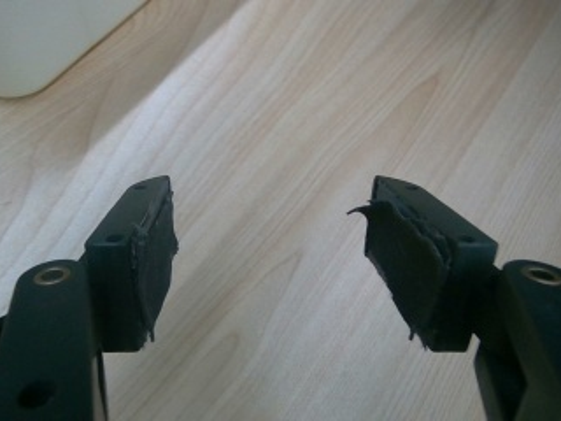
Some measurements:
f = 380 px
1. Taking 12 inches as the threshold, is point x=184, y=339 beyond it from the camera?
no
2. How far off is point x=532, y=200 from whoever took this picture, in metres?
0.224 metres
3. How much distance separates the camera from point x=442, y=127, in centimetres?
22.8 centimetres
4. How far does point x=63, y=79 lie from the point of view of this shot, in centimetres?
18.8 centimetres
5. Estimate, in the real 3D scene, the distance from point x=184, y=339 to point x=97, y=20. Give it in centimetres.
16.3 centimetres
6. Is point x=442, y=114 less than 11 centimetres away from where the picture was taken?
no
